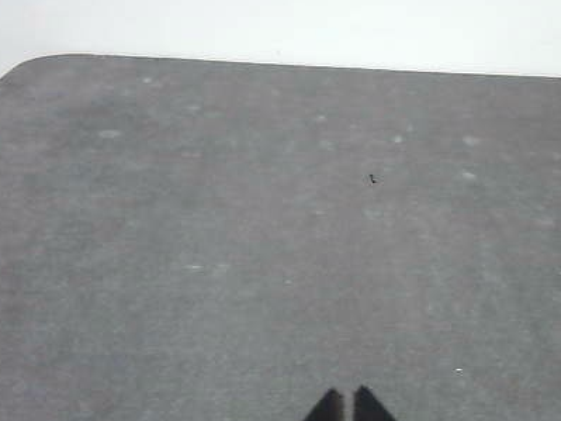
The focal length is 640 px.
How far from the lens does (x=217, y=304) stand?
0.341m

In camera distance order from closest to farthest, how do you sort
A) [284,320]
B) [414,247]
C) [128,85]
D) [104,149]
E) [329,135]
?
[284,320]
[414,247]
[104,149]
[329,135]
[128,85]

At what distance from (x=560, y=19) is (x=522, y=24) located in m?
0.041

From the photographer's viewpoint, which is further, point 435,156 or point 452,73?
point 452,73

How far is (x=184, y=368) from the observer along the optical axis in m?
0.299

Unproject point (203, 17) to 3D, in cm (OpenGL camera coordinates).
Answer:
(-7.8, 19.8, -69.0)

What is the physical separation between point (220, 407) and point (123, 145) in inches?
11.40

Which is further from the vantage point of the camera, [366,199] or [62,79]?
[62,79]

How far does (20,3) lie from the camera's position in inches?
27.24

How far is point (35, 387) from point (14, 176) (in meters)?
0.216

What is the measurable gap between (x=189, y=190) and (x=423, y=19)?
0.367 meters

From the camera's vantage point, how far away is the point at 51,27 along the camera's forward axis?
70.2 centimetres

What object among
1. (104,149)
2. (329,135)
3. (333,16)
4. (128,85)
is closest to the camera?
(104,149)

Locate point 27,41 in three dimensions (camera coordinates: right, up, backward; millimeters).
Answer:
(-258, 173, -708)

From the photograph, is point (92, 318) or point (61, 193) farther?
point (61, 193)

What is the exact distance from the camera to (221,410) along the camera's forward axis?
0.275 m

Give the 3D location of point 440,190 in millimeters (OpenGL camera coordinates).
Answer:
(117, 15, -459)

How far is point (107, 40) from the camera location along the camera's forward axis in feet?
2.312

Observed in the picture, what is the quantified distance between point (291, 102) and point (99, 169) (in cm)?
20.9

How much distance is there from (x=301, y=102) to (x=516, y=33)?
260mm

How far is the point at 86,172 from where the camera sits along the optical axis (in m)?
0.472

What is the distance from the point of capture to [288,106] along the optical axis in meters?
0.603

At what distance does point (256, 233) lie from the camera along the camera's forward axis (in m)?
0.405
